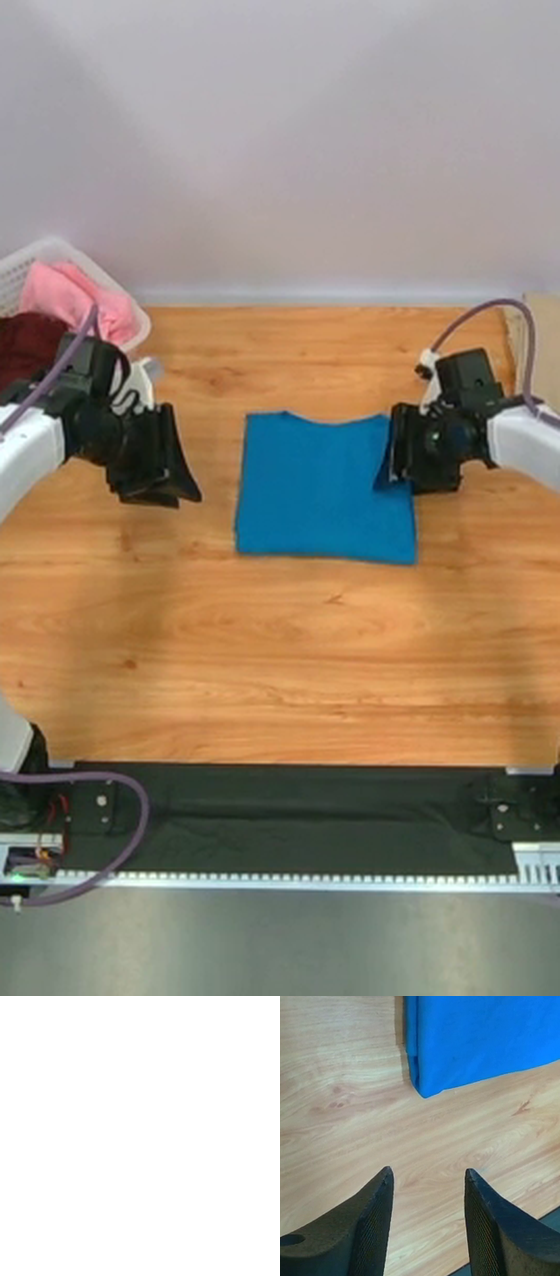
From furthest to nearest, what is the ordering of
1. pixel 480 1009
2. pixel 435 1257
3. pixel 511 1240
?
1. pixel 435 1257
2. pixel 480 1009
3. pixel 511 1240

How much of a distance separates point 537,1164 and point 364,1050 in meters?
0.271

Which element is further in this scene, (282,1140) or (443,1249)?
(443,1249)

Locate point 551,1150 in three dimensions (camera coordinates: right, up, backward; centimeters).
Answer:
(16.1, -1.8, -40.8)

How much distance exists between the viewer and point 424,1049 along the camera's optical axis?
22.3 cm

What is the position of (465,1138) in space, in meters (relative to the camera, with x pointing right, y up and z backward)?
(0.043, -0.002, -0.315)

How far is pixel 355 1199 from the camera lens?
109 millimetres

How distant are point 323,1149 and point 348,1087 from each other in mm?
49

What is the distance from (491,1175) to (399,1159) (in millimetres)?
126

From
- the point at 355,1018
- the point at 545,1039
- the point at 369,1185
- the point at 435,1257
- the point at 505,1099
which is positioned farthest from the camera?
the point at 435,1257

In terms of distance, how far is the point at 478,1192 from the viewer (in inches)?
4.48

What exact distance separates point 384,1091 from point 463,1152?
11.2 cm

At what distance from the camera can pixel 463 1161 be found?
32.9cm

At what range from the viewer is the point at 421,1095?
245 mm

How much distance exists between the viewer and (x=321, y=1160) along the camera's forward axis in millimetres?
245

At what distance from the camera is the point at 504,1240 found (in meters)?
0.075

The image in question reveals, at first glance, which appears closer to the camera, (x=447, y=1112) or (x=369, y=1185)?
(x=369, y=1185)

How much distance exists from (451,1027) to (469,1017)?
0.016m

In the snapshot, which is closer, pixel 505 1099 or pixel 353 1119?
pixel 353 1119

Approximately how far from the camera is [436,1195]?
332 mm

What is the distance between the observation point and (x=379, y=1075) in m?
0.237

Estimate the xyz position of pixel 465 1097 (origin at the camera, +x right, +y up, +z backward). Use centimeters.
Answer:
(3.9, 3.3, -29.0)

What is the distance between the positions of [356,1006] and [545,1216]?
1.326 feet
